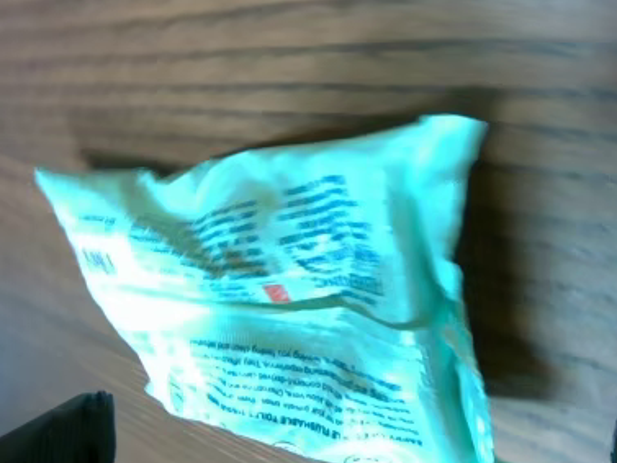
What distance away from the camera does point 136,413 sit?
243 millimetres

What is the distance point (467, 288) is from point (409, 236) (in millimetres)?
26

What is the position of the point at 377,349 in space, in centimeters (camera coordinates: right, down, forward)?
(1.4, 2.4, 10.5)

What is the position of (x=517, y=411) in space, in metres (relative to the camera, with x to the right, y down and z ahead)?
(0.050, 0.043, 0.121)

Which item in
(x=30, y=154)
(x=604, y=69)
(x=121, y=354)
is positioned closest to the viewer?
(x=604, y=69)

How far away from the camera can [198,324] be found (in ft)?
0.432

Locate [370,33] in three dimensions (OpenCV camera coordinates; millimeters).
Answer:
(12, -37, 97)

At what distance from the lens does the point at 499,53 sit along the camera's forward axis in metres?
0.086

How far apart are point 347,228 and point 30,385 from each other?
0.889 feet

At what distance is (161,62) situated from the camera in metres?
0.131

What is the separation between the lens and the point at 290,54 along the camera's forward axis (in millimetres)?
109

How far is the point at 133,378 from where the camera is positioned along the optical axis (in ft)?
0.743

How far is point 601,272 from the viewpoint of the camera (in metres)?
0.094

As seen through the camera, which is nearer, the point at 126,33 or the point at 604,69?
the point at 604,69

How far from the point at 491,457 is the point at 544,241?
0.045 metres

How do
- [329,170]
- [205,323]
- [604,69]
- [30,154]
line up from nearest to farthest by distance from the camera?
[604,69] → [329,170] → [205,323] → [30,154]

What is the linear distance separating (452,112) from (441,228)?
0.070ft

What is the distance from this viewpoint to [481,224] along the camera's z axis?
0.103 meters

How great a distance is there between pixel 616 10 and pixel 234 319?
9.6cm

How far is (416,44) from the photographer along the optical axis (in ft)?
0.307

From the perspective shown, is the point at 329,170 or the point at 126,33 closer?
the point at 329,170

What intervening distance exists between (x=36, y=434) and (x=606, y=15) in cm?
10.4

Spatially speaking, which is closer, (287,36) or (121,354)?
(287,36)
